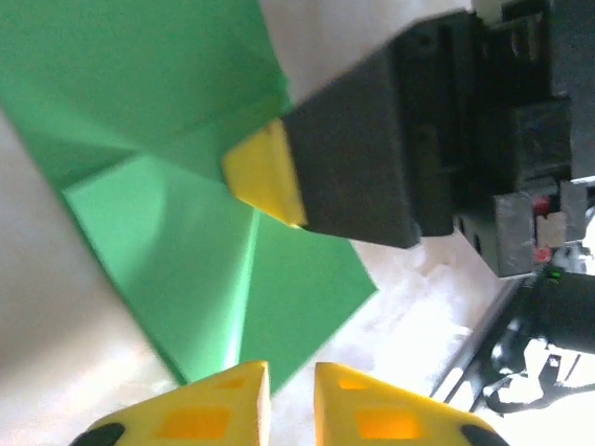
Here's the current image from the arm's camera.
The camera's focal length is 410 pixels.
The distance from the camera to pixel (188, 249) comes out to 14.4cm.
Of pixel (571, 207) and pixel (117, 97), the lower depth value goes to pixel (571, 207).
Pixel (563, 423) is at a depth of 41.1cm.
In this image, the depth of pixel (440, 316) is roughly 25.4cm.
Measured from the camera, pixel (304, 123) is 11.9cm away.
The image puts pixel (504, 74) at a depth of 10.4cm.
